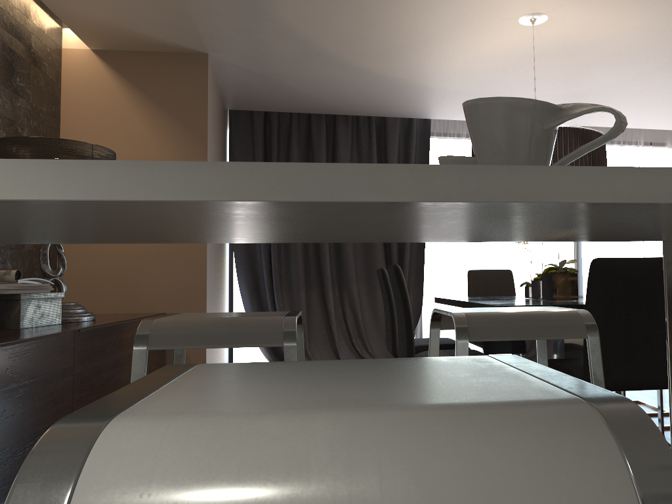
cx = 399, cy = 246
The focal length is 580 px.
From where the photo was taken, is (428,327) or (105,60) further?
(428,327)

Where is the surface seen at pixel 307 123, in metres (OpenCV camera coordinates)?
(-0.93, -1.23, 5.81)

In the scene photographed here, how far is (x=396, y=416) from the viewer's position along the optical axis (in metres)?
0.33

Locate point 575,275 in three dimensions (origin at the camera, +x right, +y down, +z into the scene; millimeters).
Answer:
(964, 159, 3155)

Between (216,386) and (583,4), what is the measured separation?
11.8 ft

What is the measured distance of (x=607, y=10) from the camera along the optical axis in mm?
3494

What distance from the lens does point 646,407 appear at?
12.9 feet

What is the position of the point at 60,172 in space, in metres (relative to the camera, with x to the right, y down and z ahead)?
(-0.33, -0.07, 0.57)

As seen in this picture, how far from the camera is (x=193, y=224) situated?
2.67ft

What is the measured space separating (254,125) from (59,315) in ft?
10.4

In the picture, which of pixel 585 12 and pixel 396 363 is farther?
pixel 585 12

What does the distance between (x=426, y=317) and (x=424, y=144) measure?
182 centimetres

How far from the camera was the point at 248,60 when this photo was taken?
166 inches

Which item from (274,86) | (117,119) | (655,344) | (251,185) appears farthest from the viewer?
(274,86)

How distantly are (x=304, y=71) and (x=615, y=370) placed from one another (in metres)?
3.20

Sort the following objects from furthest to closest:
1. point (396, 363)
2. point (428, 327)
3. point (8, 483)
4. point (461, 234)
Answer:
point (428, 327)
point (8, 483)
point (461, 234)
point (396, 363)

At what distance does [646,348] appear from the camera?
2.44 m

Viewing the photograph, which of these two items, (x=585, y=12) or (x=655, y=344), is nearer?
(x=655, y=344)

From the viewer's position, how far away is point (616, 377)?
2420mm

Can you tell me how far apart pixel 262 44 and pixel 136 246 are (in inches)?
63.8

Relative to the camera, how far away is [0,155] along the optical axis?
9.44 ft

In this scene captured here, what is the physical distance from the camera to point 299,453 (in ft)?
0.99

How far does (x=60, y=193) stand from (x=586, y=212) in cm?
59
